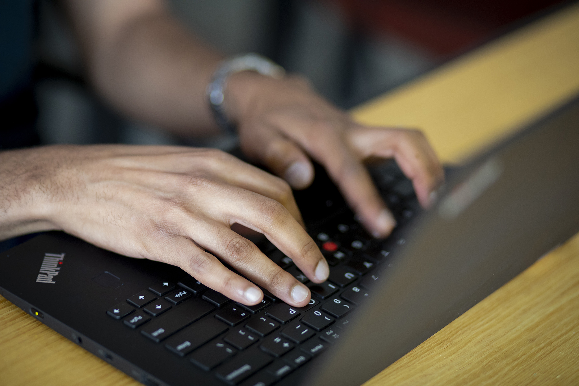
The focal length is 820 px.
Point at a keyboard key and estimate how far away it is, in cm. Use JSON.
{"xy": [176, 319], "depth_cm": 47.0}
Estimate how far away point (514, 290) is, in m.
0.532
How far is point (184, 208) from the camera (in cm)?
51.8
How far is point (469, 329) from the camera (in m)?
0.497
